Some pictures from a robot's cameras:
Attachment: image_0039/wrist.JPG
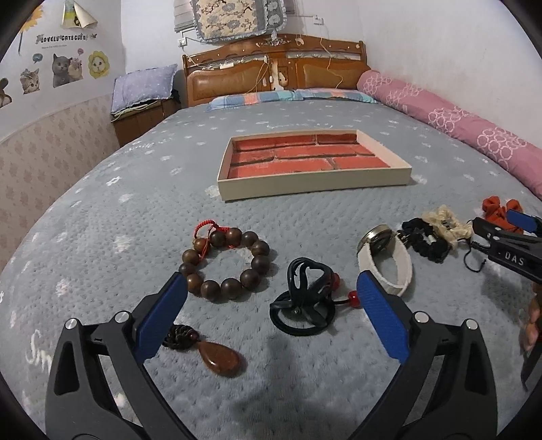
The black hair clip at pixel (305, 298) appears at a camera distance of 144 mm.
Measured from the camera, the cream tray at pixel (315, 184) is 310 mm away.
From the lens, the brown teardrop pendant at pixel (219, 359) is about 126 mm away.
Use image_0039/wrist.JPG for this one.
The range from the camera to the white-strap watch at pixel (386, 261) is 199 mm.
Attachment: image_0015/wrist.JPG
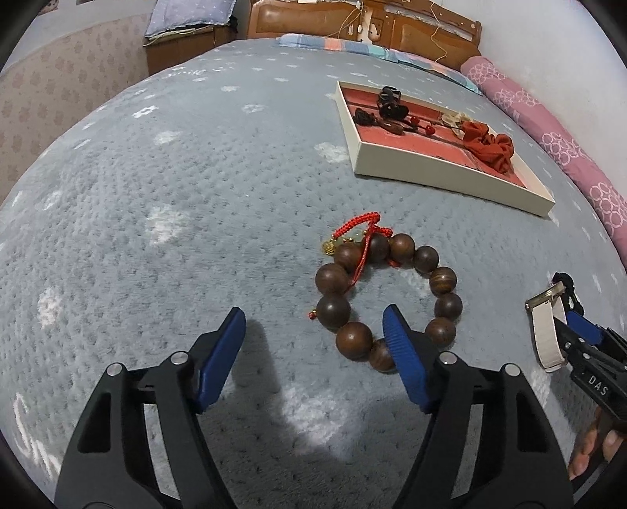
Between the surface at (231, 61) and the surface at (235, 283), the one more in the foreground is the surface at (235, 283).
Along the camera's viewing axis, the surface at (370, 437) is 94 mm out.
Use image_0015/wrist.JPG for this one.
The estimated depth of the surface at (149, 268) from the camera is 132 mm.
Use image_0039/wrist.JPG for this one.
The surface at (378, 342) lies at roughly 129 mm from the camera.
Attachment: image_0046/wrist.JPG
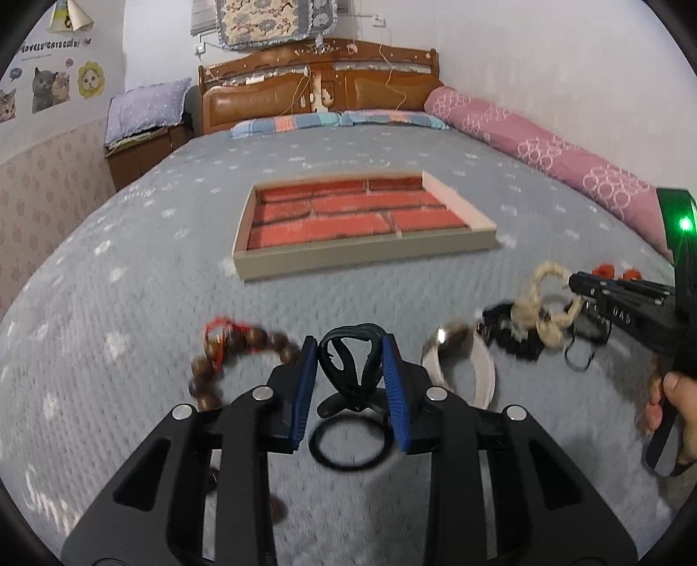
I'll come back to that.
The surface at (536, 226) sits 397 mm from the camera.
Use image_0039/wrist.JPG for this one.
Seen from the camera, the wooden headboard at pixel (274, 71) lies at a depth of 1566 mm.
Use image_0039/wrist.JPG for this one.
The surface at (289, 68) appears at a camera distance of 1560 mm.
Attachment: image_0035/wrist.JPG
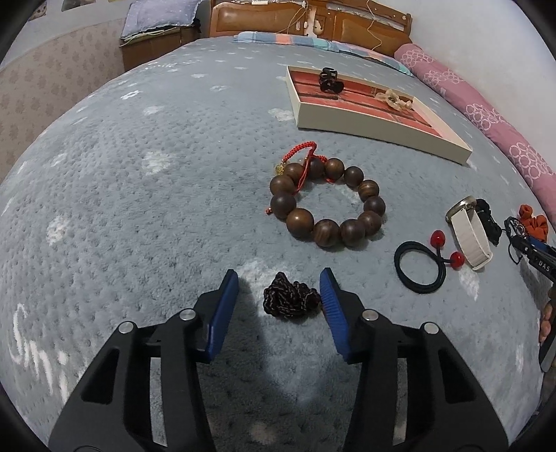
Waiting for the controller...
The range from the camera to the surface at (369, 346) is 61 mm.
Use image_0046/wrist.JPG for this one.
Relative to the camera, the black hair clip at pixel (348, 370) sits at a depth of 123 mm.
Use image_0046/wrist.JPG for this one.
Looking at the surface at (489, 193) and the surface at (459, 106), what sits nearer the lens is the surface at (489, 193).
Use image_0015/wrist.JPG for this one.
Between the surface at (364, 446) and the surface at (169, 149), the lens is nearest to the surface at (364, 446).
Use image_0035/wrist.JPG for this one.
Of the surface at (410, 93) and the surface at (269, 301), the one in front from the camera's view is the surface at (269, 301).
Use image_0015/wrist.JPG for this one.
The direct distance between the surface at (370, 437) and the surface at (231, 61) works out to 928 mm.
